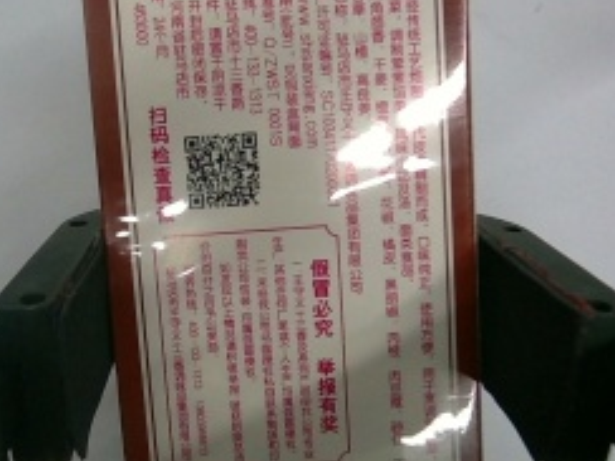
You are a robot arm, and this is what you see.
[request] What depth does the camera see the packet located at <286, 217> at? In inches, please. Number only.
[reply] 3.0
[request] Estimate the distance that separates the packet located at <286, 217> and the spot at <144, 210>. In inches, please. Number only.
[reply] 0.8
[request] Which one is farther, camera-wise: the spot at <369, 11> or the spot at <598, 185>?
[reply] spot at <598, 185>
